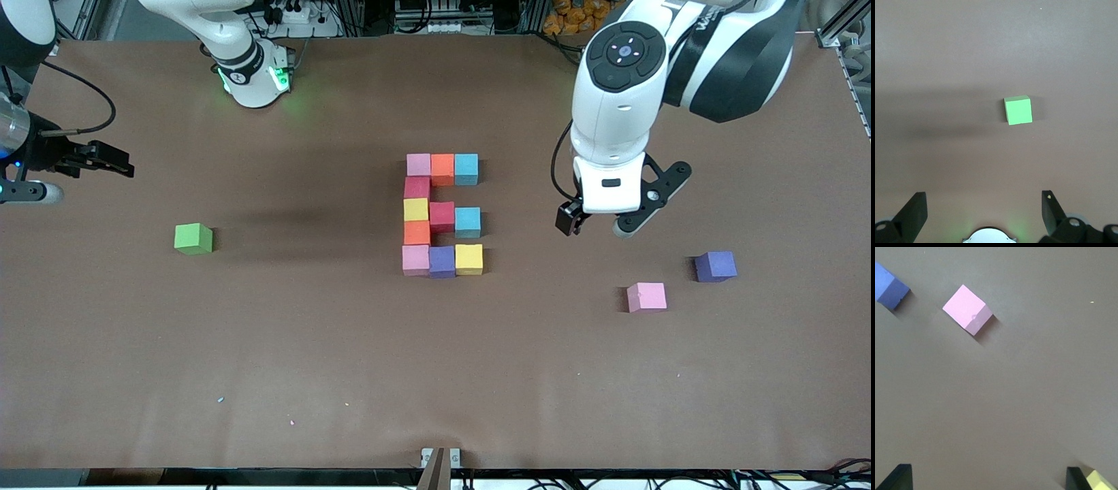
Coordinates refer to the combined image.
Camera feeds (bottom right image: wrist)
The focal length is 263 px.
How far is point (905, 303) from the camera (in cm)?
56.5
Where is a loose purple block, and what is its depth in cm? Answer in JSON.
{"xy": [883, 285], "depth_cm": 51.0}
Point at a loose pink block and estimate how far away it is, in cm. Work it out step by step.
Position in the image: (967, 309)
Edges: (952, 296), (984, 324)
Apparent span = √((984 - 952)² + (324 - 296)²) = 43 px
Physical span ≈ 8.1 cm
Distance from the camera = focal length · physical span / apparent span = 263 · 8.1 / 43 = 49.5 cm
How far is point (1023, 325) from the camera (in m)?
0.522
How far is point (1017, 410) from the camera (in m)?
0.521
